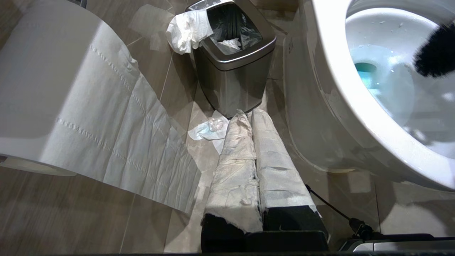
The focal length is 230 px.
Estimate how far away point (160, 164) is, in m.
0.286
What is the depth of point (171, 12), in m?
0.543
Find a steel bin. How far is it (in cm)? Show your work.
Pixel: (234, 71)
Edge pixels: (192, 61), (273, 53)
Size in pixels = sqrt((273 - 192)**2 + (61 - 53)**2) = 81 px
Actual size ~ 22.0 cm
Distance from the camera = focal length * actual size / size in pixels = 230 * 22.0 / 81 = 62.5 cm
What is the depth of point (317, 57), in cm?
42.5
